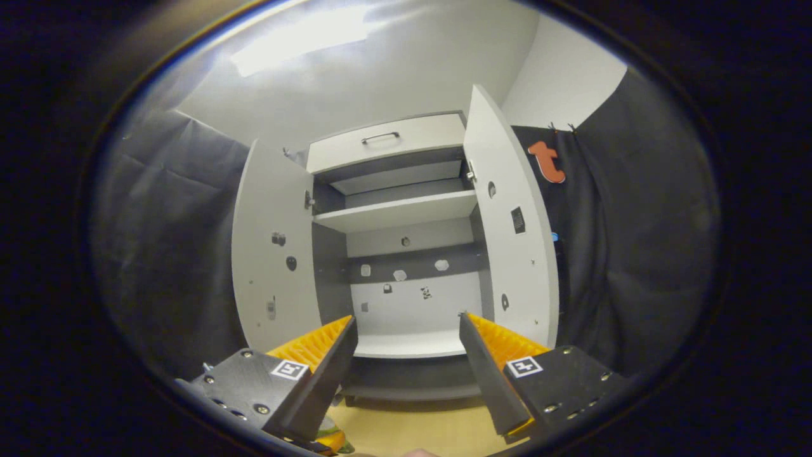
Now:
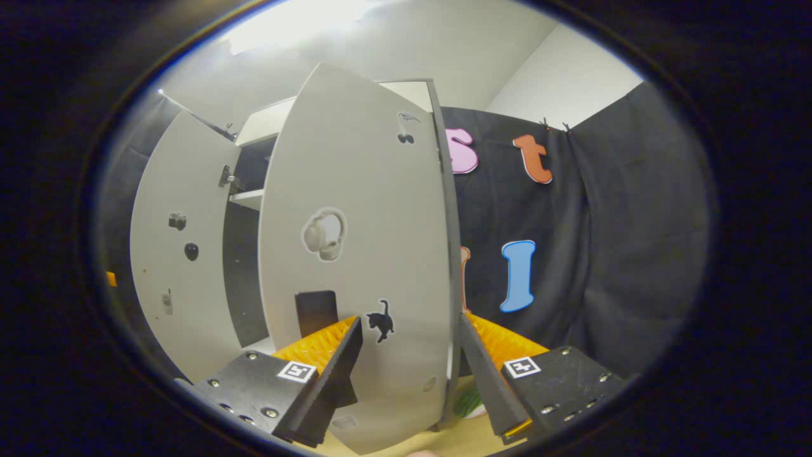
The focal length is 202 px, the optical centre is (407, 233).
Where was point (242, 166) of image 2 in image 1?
[317, 191]
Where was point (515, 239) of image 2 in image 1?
hidden
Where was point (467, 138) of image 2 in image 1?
hidden
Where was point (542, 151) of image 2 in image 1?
[553, 154]
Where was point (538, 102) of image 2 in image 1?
[542, 107]
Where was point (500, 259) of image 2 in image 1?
hidden
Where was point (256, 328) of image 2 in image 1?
hidden
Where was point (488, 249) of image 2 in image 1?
hidden
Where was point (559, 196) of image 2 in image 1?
[573, 192]
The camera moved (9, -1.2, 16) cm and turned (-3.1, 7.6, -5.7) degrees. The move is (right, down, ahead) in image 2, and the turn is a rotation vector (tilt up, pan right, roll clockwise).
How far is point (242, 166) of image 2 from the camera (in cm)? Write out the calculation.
Match in image 1: (317, 191)
Lens distortion: too large to triangulate
Depth ~ 37.8 cm
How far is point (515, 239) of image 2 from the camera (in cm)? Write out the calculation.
Match in image 1: hidden, so can't triangulate
Depth ~ 69.9 cm
